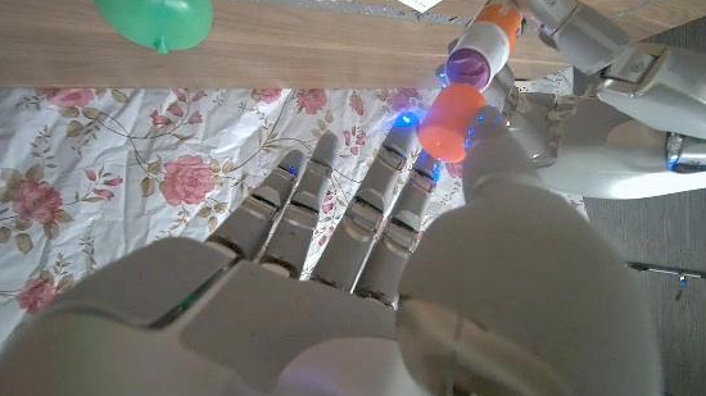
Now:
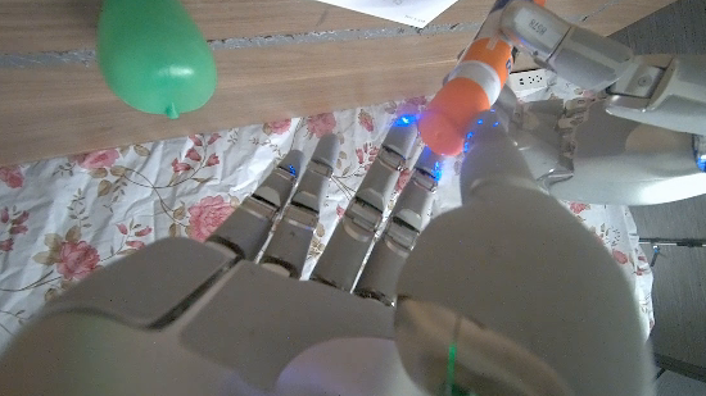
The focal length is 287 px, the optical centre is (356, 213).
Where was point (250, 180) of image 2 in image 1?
[233, 144]
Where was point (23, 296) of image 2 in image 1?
out of view
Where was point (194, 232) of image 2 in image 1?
[168, 189]
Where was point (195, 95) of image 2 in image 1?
[188, 33]
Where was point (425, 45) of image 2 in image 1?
[423, 34]
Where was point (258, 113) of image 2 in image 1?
[248, 76]
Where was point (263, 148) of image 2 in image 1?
[250, 114]
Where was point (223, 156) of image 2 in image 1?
[207, 116]
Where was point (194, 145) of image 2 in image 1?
[177, 99]
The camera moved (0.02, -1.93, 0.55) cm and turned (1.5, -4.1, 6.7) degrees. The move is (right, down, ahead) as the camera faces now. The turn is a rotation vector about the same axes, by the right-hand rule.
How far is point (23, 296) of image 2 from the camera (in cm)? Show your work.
In image 1: out of view, so can't triangulate
Depth ~ 41.5 cm
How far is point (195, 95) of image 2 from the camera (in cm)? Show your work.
In image 1: (188, 33)
Lens distortion: small, but non-square pixels can throw off triangulation
Depth ~ 20.7 cm
